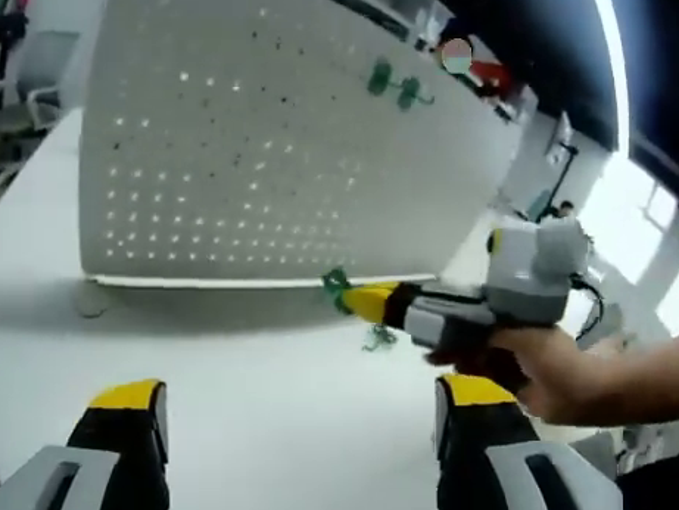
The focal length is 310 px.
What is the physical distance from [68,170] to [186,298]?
40.4 centimetres

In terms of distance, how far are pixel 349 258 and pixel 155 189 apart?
314 millimetres

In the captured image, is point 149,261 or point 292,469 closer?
point 292,469

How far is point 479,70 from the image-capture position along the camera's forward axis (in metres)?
3.147

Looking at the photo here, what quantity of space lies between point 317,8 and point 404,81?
0.145 metres

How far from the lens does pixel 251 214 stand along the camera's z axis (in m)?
0.355

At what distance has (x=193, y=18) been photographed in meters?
0.187

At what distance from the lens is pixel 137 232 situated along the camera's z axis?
29.0 centimetres

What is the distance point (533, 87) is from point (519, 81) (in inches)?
12.91

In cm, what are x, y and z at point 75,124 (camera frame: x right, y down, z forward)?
(-71.7, -35.6, 57.7)

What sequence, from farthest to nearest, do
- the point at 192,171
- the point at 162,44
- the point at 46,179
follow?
1. the point at 46,179
2. the point at 192,171
3. the point at 162,44

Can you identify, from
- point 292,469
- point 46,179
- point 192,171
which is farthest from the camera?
point 46,179

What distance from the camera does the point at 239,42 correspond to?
0.729 ft

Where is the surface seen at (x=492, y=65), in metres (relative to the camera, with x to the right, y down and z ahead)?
(2.083, -2.361, 3.156)

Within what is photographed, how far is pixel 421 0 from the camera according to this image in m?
2.177

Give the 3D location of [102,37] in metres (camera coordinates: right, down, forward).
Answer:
(-0.189, -0.179, 0.153)

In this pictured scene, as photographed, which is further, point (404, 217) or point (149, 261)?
point (404, 217)

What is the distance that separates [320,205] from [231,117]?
168 mm

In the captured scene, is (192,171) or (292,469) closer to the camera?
(292,469)

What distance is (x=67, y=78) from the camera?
1.093 m

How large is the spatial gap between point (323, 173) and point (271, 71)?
0.464ft

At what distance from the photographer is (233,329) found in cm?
35.6

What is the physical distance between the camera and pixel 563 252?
17.2 cm
